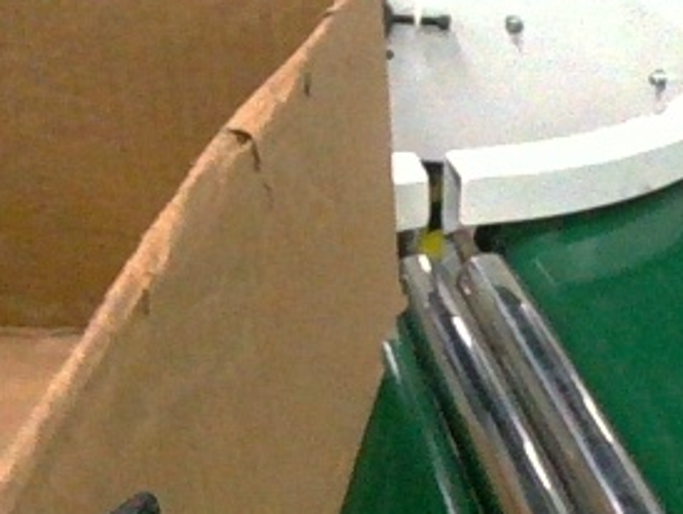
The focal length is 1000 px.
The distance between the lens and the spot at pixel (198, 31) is 16.1 in.
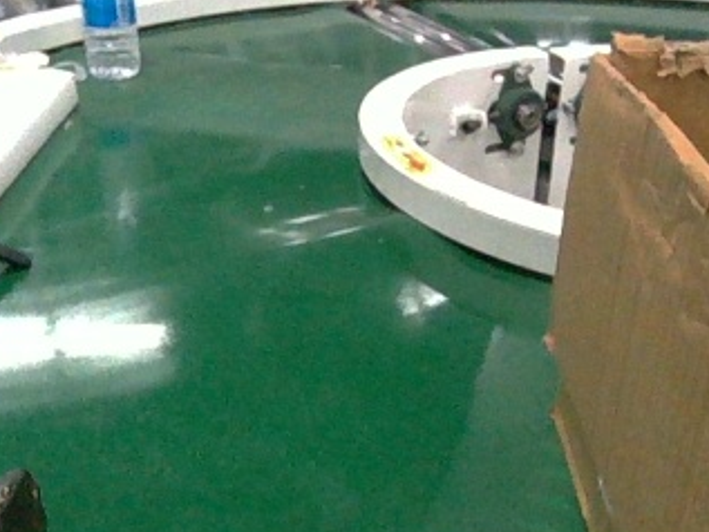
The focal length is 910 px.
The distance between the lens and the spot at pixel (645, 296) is 12.4 in.
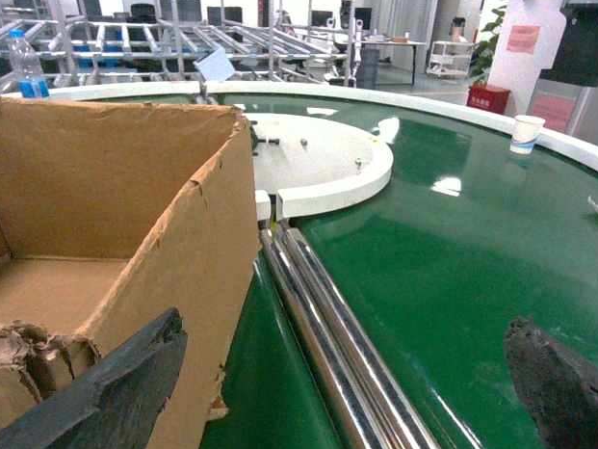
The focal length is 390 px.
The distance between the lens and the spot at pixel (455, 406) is 12.9 in.
